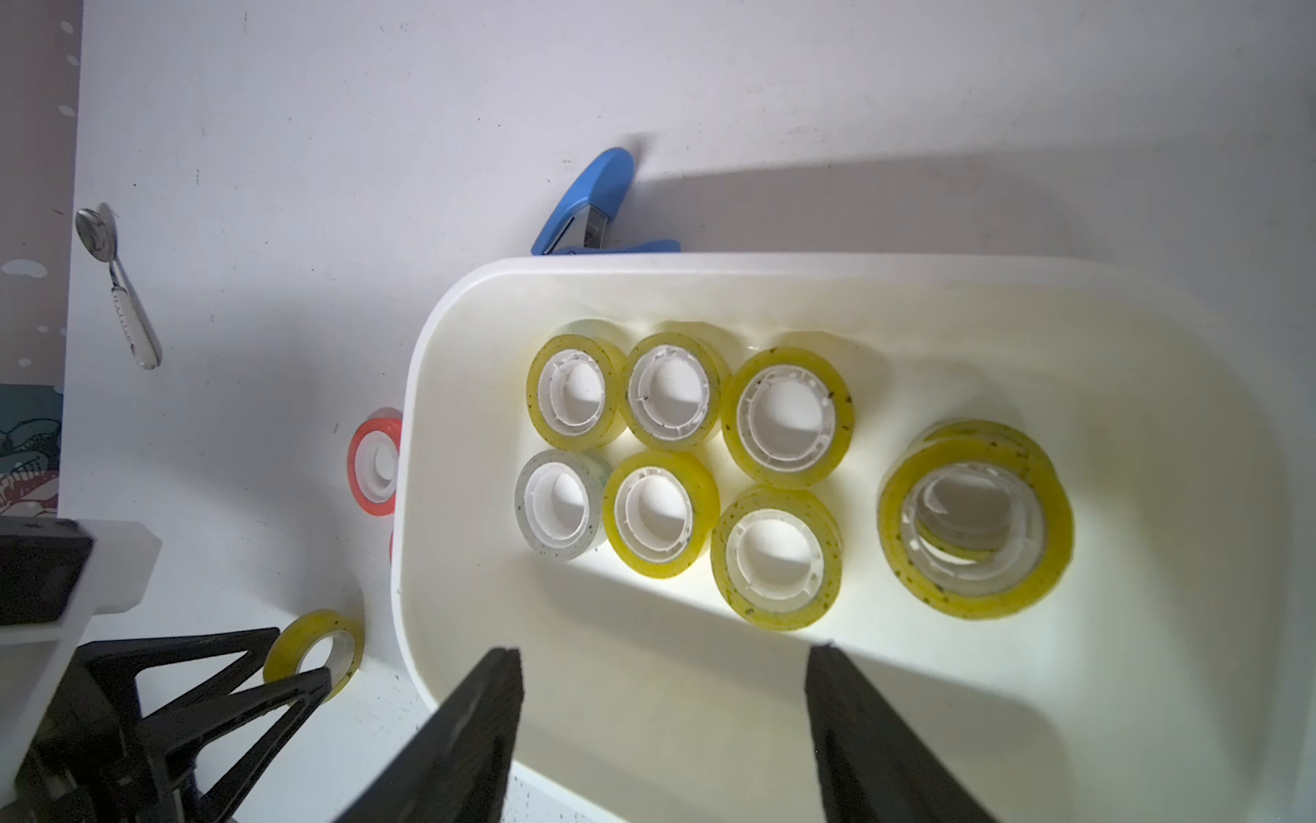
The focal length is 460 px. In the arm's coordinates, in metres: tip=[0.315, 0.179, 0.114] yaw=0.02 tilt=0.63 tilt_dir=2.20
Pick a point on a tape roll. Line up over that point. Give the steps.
Tape roll: at (774, 535)
Going straight down, the gripper lands at: (755, 553)
Gap right in the picture ≈ 0.007 m
Gap up in the picture ≈ 0.006 m
Picture right, in the arm's axes = (cos(yaw), sin(yaw)) = (cos(0.02), sin(0.02)) = (1.000, 0.020)
Picture up, in the arm's axes = (-sin(yaw), cos(yaw)) = (-0.020, 1.000)
Move = gap right · picture right + gap up · picture up = 0.007 · (1.000, 0.020) + 0.006 · (-0.020, 1.000) = (0.007, 0.006) m
New position = tip + move = (0.315, 0.179) + (0.007, 0.006) = (0.322, 0.185) m
Length of the move = √(0.007² + 0.006²) = 0.009 m
Lined up to begin with (within 0.02 m)? 0.009 < 0.02, so yes
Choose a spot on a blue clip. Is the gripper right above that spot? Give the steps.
Blue clip: at (587, 210)
Going straight down, the gripper lands at: (755, 553)
Gap right in the picture ≈ -0.071 m
Gap up in the picture ≈ 0.136 m
Picture right, in the arm's axes = (cos(yaw), sin(yaw)) = (cos(0.02), sin(0.02)) = (1.000, 0.020)
Picture up, in the arm's axes = (-sin(yaw), cos(yaw)) = (-0.020, 1.000)
Move = gap right · picture right + gap up · picture up = -0.071 · (1.000, 0.020) + 0.136 · (-0.020, 1.000) = (-0.074, 0.135) m
New position = tip + move = (0.315, 0.179) + (-0.074, 0.135) = (0.241, 0.314) m
Length of the move = √((-0.074)² + 0.135²) = 0.154 m
Lined up (within 0.02 m)? 0.154 ≥ 0.02, so no
